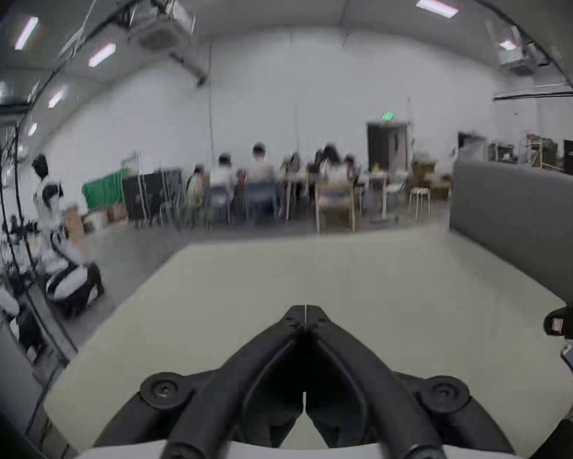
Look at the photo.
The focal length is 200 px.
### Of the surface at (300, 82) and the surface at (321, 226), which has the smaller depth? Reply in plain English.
I'd say the surface at (321, 226).

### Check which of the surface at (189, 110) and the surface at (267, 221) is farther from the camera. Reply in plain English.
The surface at (189, 110) is the farther one.

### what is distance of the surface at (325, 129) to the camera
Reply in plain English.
Around 17.8 feet.

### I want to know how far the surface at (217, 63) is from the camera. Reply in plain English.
Approximately 15.8 feet.

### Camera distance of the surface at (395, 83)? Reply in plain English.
I'd estimate 15.6 feet.

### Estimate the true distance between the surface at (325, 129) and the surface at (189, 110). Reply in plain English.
roughly 14.3 feet

